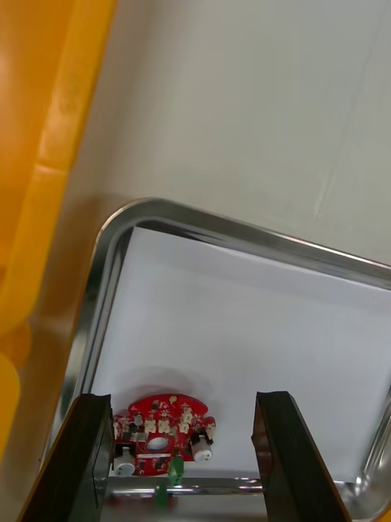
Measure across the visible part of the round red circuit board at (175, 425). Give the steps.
Physical size ≈ 6.8 cm
Opposite edges: (129, 447), (206, 412)
Size in the image = √((206 − 129)² + (447 − 412)²) = 85 px
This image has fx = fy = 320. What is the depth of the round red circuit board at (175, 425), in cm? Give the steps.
Distance from the camera = focal length × physical size ÷ size in the image = 320 × 6.8 ÷ 85 = 25.6 cm
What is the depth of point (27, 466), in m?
0.245
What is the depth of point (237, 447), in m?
0.294
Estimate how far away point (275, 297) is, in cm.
27.4
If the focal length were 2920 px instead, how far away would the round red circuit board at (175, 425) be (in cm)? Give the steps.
Distance from the camera = focal length × physical size ÷ size in the image = 2920 × 6.8 ÷ 85 = 233.6 cm
